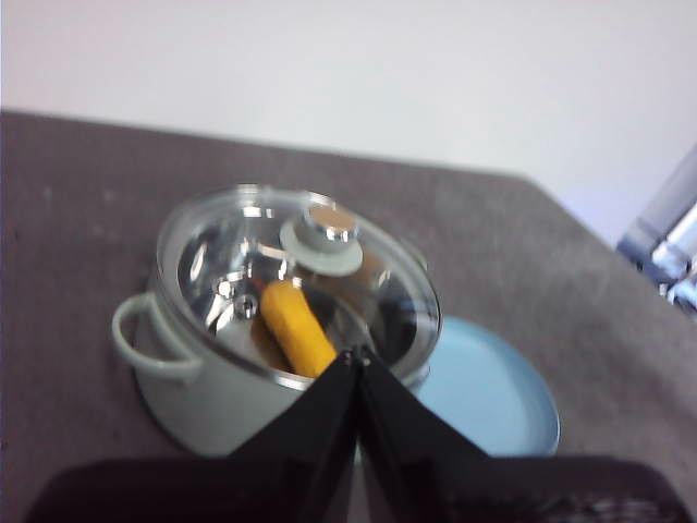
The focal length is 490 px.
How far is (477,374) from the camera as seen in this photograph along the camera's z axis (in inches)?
22.94

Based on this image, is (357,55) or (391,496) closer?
(391,496)

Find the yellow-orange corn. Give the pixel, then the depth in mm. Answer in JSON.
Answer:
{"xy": [296, 328], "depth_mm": 431}

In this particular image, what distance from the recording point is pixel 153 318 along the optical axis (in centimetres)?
34.6

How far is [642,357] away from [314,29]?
0.715m

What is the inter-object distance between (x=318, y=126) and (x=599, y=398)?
0.633 meters

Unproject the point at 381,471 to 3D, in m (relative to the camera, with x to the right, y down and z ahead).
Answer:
(0.004, 0.038, 0.089)

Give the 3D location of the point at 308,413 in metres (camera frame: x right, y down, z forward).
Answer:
(-0.009, 0.028, 0.093)

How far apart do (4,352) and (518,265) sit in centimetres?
71.7

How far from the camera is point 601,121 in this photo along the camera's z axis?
1203 mm

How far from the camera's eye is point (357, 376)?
0.111 m

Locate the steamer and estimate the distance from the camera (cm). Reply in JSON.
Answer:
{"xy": [219, 381], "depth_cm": 32.2}

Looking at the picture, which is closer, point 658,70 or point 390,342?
point 390,342

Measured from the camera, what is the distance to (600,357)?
712mm

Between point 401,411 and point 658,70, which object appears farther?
point 658,70

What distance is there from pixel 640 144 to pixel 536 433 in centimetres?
109.9

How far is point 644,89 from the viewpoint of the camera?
3.867ft

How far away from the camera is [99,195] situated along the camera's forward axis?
24.06 inches

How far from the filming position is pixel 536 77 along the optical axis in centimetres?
102.6
